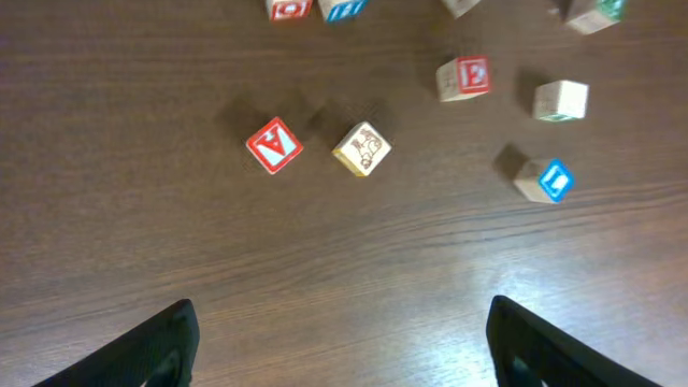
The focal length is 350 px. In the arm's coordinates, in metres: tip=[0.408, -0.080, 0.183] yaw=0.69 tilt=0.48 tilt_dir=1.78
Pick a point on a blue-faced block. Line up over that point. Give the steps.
Blue-faced block: pixel (543, 180)
Where the gripper would land: (286, 226)
Error right in the picture ≈ 0.226 m
Error up in the picture ≈ 0.041 m
Picture right, in the arm's axes = (cos(yaw), sin(yaw)) = (cos(0.69), sin(0.69)) = (0.771, 0.637)
Picture up, in the arm's axes = (-sin(yaw), cos(yaw)) = (-0.637, 0.771)
Move = error right × picture right + error up × picture up = 0.226 × (0.771, 0.637) + 0.041 × (-0.637, 0.771) = (0.148, 0.176) m
Goal = tip + move = (0.408, -0.080) + (0.148, 0.176) = (0.556, 0.096) m
Distance to move = √(0.148² + 0.176²) = 0.230 m
Lined up before moving (within 0.02 m)? 0.230 ≥ 0.02, so no
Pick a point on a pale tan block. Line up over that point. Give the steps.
Pale tan block: pixel (361, 149)
Where the gripper would land: (286, 226)
Error right in the picture ≈ 0.053 m
Error up in the picture ≈ 0.061 m
Picture right, in the arm's axes = (cos(yaw), sin(yaw)) = (cos(0.69), sin(0.69)) = (0.771, 0.637)
Picture up, in the arm's axes = (-sin(yaw), cos(yaw)) = (-0.637, 0.771)
Move = error right × picture right + error up × picture up = 0.053 × (0.771, 0.637) + 0.061 × (-0.637, 0.771) = (0.002, 0.081) m
Goal = tip + move = (0.408, -0.080) + (0.002, 0.081) = (0.410, 0.001) m
Distance to move = √(0.002² + 0.081²) = 0.081 m
Lined up before moving (within 0.02 m)? 0.081 ≥ 0.02, so no
